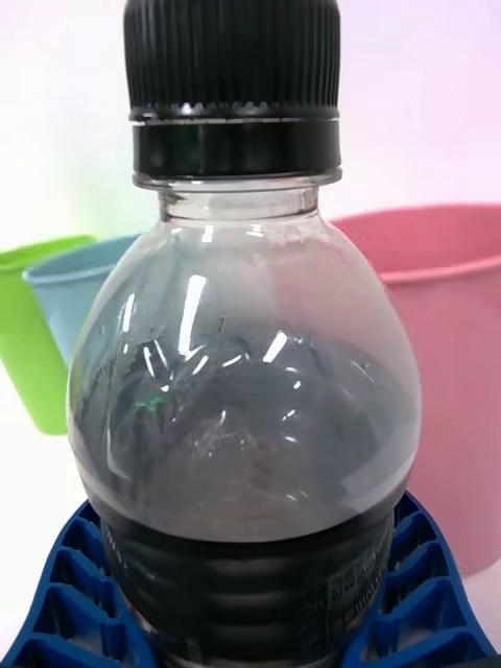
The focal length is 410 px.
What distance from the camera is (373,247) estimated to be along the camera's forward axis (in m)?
0.329

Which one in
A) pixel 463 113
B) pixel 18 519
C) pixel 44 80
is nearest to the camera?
pixel 463 113

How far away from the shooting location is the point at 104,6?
39.8cm

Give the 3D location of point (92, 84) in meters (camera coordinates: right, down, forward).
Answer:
(-0.168, -0.277, 0.444)

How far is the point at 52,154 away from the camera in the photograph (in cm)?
52.2

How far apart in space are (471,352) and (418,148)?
195mm

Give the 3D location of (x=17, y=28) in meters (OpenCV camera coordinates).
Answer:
(-0.259, -0.349, 0.460)

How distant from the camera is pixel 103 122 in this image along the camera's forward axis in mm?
460

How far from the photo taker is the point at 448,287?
0.590 feet

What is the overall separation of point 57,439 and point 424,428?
1.487 ft

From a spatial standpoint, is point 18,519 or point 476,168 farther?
point 18,519

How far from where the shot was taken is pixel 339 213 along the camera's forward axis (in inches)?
14.70

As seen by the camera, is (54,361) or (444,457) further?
(54,361)

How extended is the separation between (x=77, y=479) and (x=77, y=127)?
405mm

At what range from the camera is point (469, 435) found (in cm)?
22.6

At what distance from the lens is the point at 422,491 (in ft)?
0.803

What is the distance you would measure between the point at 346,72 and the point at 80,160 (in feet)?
1.106

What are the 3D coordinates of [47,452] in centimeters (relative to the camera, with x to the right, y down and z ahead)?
(-24.2, 14.0, 49.6)

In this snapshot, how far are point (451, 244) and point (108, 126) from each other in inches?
15.17

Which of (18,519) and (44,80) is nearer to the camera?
(18,519)

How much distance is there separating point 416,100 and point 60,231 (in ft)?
1.592

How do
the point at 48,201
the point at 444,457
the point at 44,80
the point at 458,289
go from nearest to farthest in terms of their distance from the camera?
the point at 458,289, the point at 444,457, the point at 44,80, the point at 48,201

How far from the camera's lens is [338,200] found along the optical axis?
0.367m
